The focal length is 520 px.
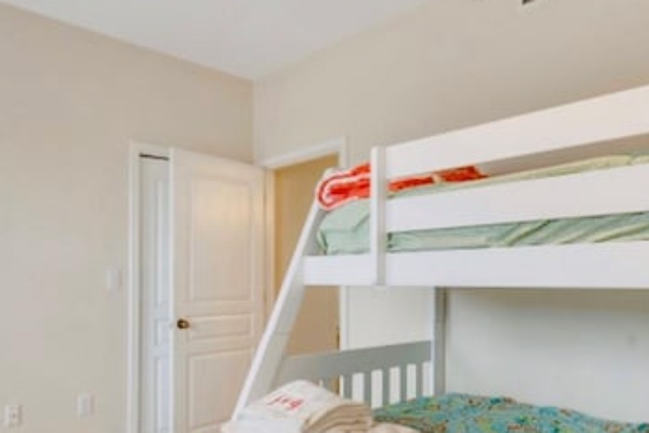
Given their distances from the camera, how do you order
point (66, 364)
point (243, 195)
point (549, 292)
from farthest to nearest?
point (243, 195) > point (66, 364) > point (549, 292)

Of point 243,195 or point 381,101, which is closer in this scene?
point 381,101

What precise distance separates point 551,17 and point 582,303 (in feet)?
4.09

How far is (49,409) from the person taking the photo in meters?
2.72

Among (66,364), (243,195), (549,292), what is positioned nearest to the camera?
(549,292)

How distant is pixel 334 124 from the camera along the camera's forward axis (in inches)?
132

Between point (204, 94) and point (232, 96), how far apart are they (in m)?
0.24

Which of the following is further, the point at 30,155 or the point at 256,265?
the point at 256,265

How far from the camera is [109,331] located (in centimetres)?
300

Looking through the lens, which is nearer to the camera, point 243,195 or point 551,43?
point 551,43

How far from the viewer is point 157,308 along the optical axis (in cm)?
324

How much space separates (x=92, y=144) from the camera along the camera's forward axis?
10.0 feet

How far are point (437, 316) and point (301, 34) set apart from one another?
184 cm

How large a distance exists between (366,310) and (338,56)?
61.7 inches

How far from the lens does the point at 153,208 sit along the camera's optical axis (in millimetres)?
3309

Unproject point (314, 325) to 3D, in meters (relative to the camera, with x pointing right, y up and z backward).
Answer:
(-0.10, -0.98, -4.53)

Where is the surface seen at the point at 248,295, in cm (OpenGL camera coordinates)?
(-55, -57, -362)

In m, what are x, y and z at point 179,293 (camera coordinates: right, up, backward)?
(-0.92, -0.49, -3.17)

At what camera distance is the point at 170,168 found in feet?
10.7

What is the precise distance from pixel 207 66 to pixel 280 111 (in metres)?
0.58

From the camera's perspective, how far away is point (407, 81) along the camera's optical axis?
2.99 metres

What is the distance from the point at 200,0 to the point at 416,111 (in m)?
1.28

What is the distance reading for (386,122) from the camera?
3065mm
